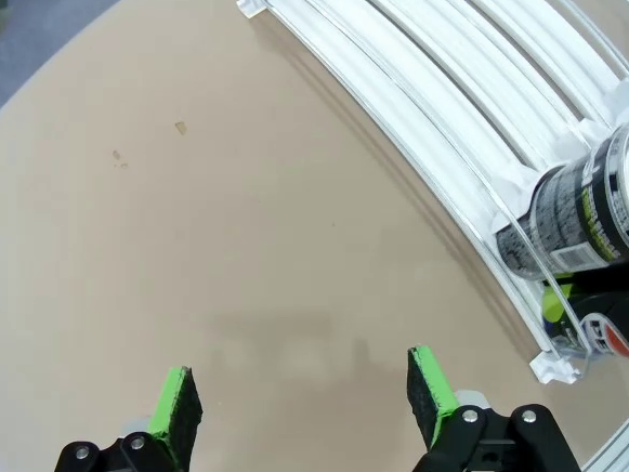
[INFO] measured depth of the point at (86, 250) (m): 0.273
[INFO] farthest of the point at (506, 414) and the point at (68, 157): point at (68, 157)
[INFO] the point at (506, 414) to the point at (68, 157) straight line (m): 0.401
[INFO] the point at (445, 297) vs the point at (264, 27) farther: point at (264, 27)
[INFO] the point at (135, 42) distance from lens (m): 0.301
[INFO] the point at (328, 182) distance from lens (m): 0.266
